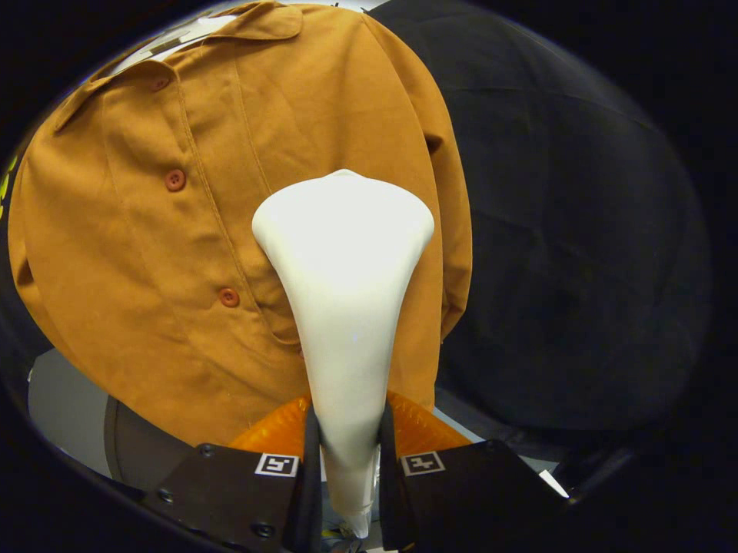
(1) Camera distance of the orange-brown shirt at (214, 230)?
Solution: ~12.6 cm
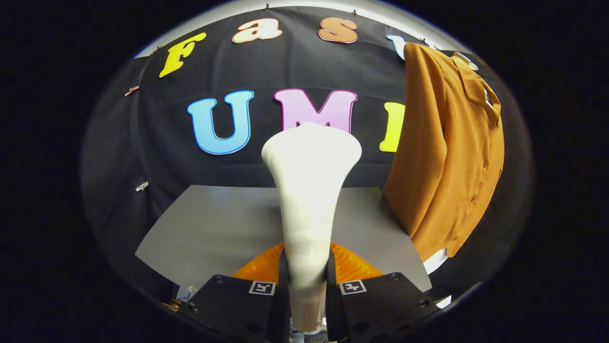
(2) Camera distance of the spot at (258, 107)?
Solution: ~57.2 cm
